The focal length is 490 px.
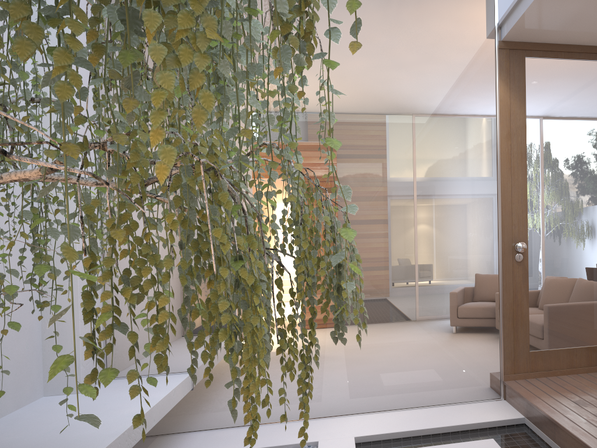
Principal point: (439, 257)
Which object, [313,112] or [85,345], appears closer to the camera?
[85,345]

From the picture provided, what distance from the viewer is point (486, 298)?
11.6 ft

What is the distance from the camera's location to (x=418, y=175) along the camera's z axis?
3.43 m

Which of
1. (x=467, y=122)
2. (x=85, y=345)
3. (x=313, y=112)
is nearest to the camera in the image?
(x=85, y=345)

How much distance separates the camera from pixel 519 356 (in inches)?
142

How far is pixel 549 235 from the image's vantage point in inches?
143

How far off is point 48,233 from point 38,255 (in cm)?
87

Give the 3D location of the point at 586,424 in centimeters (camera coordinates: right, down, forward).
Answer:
(83, 91, 266)

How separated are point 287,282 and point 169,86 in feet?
9.35

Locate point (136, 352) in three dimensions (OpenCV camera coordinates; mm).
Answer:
(-1868, 598, 3073)

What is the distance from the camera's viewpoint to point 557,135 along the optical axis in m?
3.64

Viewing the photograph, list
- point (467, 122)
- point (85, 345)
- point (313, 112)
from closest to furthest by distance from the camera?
point (85, 345) < point (313, 112) < point (467, 122)

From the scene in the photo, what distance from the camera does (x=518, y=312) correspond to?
11.8 feet

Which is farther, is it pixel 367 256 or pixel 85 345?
pixel 367 256

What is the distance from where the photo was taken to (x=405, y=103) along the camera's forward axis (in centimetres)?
340

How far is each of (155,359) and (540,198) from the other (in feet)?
10.2

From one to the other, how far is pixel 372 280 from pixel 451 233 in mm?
647

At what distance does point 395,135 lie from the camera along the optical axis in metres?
3.39

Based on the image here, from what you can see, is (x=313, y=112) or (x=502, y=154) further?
(x=502, y=154)

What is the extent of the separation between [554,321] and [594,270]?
1.63ft

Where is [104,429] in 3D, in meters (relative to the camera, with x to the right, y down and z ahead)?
(-1.45, 0.76, 2.16)

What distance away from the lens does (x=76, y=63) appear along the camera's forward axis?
62cm

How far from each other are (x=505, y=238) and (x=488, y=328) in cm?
66
